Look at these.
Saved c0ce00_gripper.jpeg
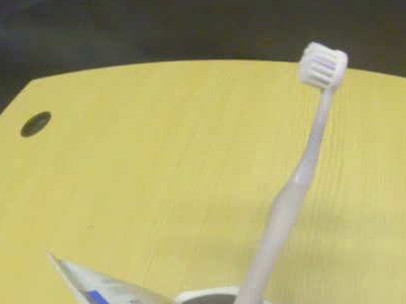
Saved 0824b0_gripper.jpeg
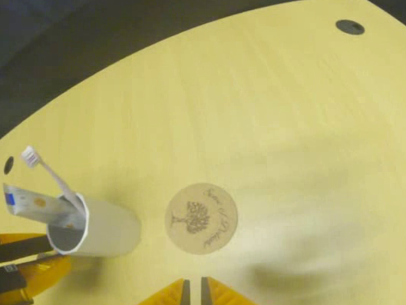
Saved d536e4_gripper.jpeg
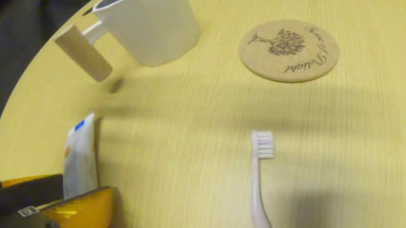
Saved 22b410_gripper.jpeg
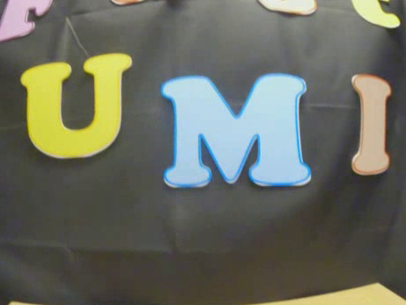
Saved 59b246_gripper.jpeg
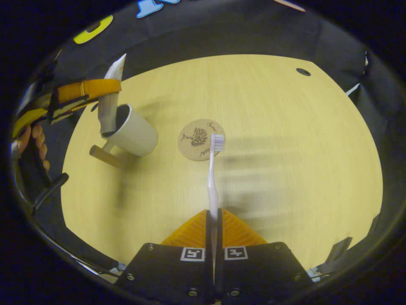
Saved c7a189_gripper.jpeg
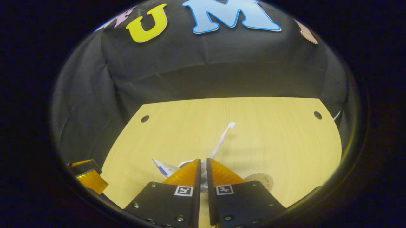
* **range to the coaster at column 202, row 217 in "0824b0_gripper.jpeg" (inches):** 12
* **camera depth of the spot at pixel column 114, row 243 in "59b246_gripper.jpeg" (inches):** 8
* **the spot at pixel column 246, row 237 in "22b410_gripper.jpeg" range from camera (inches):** 29
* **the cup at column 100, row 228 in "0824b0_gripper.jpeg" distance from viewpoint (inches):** 10
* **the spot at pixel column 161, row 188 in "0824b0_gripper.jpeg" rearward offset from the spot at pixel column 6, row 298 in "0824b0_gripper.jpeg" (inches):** 7
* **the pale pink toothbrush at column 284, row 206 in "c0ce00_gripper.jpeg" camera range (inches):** 6
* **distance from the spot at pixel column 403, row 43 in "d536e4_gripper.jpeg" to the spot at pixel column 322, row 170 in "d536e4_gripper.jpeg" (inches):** 8
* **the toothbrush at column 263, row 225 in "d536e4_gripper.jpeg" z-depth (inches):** 5
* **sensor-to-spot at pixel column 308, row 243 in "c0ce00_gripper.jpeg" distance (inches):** 9
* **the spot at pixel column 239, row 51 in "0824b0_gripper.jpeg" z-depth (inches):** 17
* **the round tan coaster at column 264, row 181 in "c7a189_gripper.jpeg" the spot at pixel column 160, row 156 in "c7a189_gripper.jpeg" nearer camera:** round tan coaster at column 264, row 181 in "c7a189_gripper.jpeg"
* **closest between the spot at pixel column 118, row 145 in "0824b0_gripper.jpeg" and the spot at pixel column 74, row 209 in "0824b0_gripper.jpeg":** spot at pixel column 74, row 209 in "0824b0_gripper.jpeg"
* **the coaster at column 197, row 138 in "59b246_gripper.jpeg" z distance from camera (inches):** 10
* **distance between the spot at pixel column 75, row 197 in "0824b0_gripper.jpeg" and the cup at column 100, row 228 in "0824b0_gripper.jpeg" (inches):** 2
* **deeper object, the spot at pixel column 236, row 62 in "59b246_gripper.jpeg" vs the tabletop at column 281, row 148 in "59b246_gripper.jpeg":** spot at pixel column 236, row 62 in "59b246_gripper.jpeg"
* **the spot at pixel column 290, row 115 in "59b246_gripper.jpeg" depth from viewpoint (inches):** 9
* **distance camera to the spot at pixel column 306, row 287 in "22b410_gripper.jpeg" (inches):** 29
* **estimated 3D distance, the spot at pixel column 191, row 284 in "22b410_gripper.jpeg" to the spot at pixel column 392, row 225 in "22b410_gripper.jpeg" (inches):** 28
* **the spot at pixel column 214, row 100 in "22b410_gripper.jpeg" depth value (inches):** 29
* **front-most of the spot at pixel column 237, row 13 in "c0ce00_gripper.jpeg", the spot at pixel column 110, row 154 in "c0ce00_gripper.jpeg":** spot at pixel column 110, row 154 in "c0ce00_gripper.jpeg"
